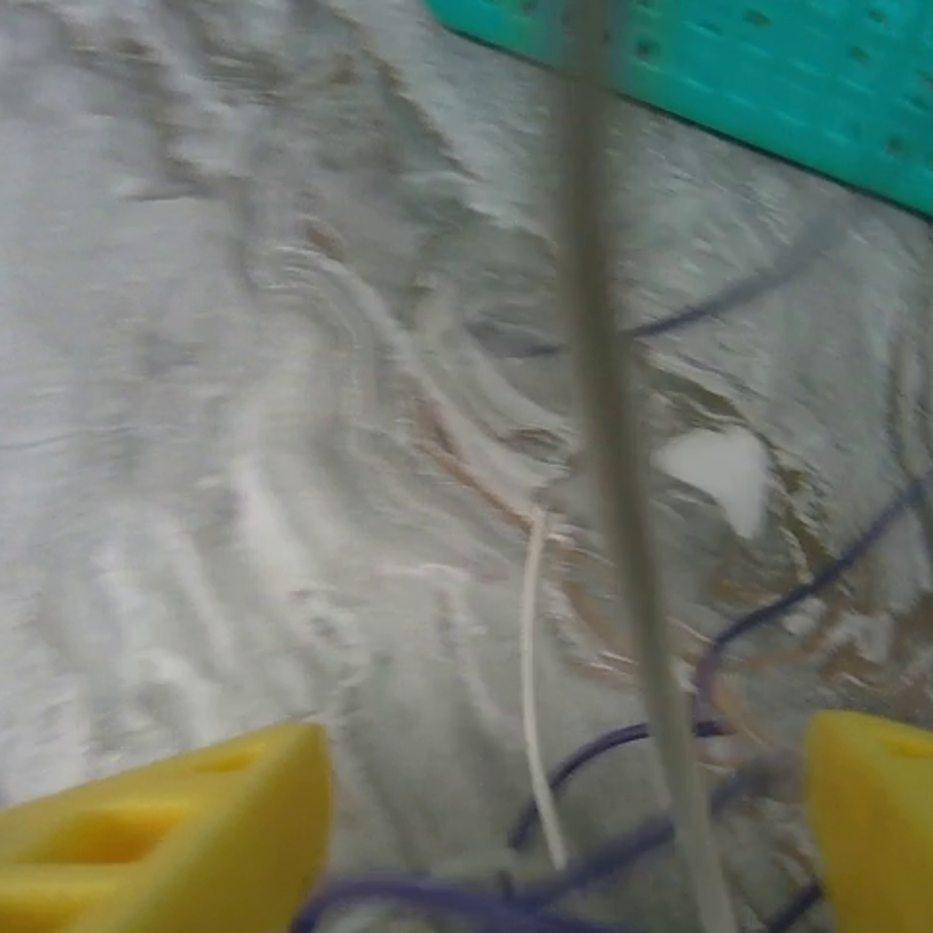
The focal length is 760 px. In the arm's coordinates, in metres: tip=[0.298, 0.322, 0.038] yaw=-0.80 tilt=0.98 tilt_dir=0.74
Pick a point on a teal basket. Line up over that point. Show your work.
Teal basket: at (881, 96)
Where the gripper would land: (560, 780)
Offset right in the picture ≈ 0.078 m
Offset up in the picture ≈ 0.150 m
Picture right, in the arm's axes = (cos(yaw), sin(yaw)) = (cos(-0.80), sin(-0.80)) = (0.697, -0.717)
Picture up, in the arm's axes = (-sin(yaw), cos(yaw)) = (0.717, 0.697)
Move = offset right × picture right + offset up × picture up = 0.078 × (0.697, -0.717) + 0.150 × (0.717, 0.697) = (0.162, 0.049) m
Target = tip + move = (0.298, 0.322) + (0.162, 0.049) = (0.460, 0.371) m
Distance to move = √(0.162² + 0.049²) = 0.169 m
Lined up already (within 0.02 m)? 0.169 ≥ 0.02, so no
